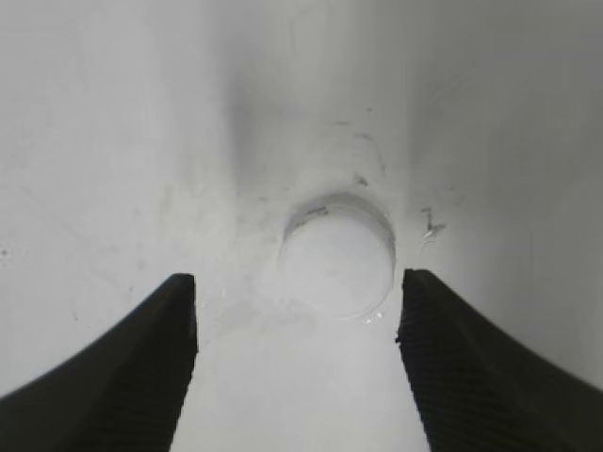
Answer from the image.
### Could you estimate how far the cap is from the camera? A rough figure will do. If something is missing from the image, reply "N/A".
15 cm.

### Give me the range from the camera to the surface at <246, 366>. A rough figure will do.
18 cm.

